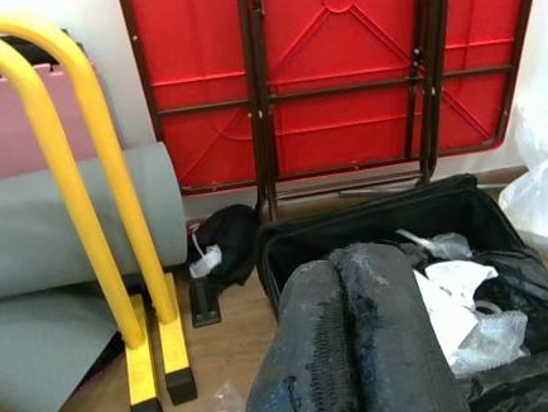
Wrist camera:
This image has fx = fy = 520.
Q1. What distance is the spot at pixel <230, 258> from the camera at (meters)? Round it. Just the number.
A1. 1.28

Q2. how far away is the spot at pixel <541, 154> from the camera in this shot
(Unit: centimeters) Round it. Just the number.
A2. 124

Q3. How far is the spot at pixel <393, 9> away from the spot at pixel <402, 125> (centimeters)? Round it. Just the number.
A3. 28

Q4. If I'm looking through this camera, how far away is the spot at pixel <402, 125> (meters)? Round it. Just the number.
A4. 1.22

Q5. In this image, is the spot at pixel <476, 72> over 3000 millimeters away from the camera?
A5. no

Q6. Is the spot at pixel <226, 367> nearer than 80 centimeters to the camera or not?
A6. no

